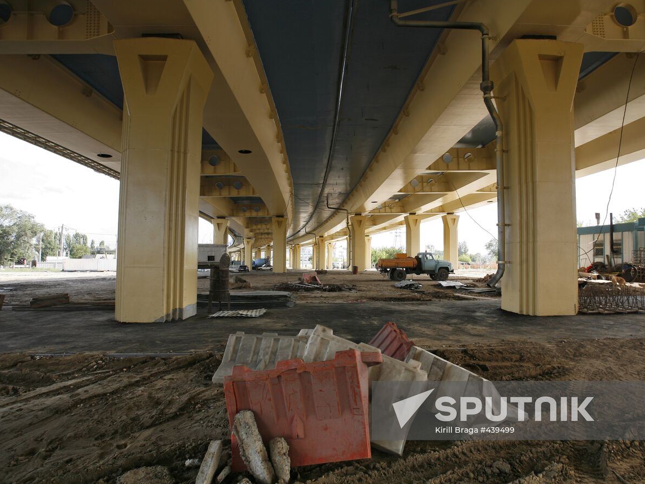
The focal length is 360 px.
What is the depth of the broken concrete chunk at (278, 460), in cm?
225.8
